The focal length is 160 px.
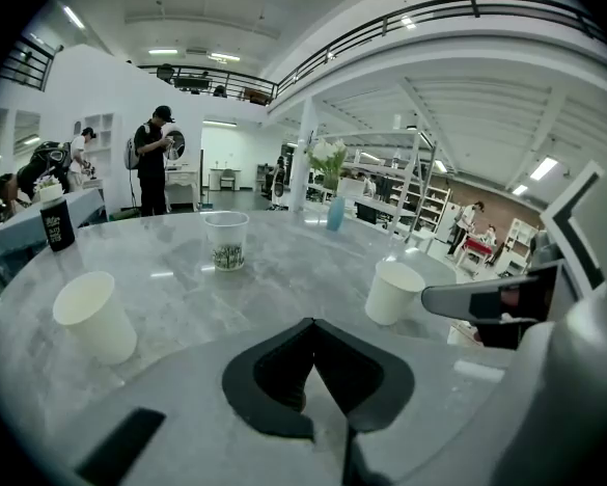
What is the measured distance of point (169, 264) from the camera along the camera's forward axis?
0.781ft

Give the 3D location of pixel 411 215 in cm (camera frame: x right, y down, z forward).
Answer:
(127.5, -32.8, 160.4)

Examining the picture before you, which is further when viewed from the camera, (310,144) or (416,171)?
(310,144)

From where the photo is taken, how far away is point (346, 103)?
2.580 m

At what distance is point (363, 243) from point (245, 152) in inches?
206.86

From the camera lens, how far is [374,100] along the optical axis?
214.4 centimetres

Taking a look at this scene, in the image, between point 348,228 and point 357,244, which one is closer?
point 357,244

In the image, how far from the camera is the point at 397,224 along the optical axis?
2.127m

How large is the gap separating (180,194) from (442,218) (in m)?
7.528

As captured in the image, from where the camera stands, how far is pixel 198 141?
242.3 cm

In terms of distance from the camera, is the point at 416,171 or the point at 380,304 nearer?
the point at 380,304

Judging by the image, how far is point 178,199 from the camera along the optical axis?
2503 millimetres

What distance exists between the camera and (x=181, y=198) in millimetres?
2511

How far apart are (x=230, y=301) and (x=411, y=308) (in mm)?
288

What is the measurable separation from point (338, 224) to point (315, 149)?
0.260m

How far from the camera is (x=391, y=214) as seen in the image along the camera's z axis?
1.443m

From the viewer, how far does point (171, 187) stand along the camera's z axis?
231.3 centimetres

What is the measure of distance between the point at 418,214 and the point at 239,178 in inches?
195.13

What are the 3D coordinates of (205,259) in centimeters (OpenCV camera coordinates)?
(-18.5, 3.1, 27.4)

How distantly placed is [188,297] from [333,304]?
20.9 centimetres

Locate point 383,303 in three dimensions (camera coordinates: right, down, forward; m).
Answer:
(0.103, 0.080, 0.182)

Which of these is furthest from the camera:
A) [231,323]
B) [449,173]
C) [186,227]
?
[449,173]

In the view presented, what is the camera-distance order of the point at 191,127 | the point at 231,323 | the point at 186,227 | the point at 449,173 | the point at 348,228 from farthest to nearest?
1. the point at 449,173
2. the point at 191,127
3. the point at 348,228
4. the point at 186,227
5. the point at 231,323
